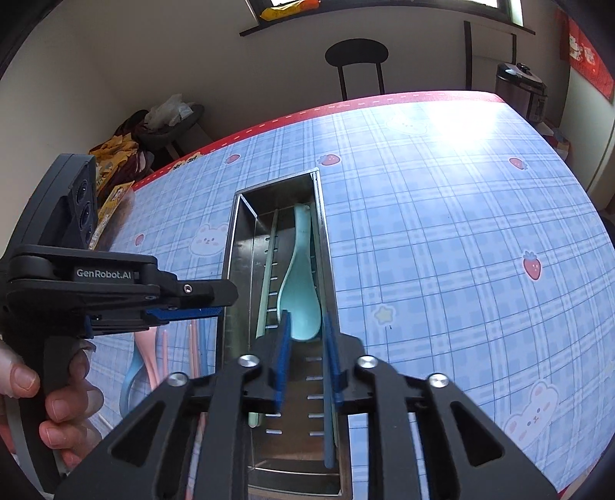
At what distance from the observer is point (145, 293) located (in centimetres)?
8.8

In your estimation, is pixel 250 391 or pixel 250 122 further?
pixel 250 122

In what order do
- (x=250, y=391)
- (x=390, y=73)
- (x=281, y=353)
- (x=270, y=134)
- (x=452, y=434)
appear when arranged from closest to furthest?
1. (x=452, y=434)
2. (x=250, y=391)
3. (x=281, y=353)
4. (x=270, y=134)
5. (x=390, y=73)

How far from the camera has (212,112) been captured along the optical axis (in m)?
0.972

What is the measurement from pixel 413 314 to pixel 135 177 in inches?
37.59

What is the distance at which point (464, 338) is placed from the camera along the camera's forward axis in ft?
0.489

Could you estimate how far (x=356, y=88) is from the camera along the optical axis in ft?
2.866

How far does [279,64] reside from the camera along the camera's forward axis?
79.5 cm

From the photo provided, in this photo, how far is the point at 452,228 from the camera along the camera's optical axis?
197 mm

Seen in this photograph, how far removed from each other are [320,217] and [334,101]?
3.476 ft

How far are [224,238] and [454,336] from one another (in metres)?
0.267

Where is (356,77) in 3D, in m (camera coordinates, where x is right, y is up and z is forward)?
(0.228, 0.805, 0.824)

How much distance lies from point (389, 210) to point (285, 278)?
0.410 ft

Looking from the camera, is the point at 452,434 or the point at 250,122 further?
the point at 250,122

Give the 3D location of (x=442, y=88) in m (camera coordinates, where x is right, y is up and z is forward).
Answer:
(0.705, 0.866, 0.842)

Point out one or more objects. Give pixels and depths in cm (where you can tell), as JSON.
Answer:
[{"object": "teal spoon", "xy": [302, 277], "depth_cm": 20.2}, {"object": "chair", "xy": [358, 58], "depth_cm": 65.4}, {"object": "pale green chopstick", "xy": [267, 269], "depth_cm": 23.5}, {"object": "steel utensil box", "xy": [231, 246], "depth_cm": 21.3}, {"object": "blue chopstick", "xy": [329, 431]}]

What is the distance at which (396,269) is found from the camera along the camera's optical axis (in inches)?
7.77

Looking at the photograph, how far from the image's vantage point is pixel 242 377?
0.070 m
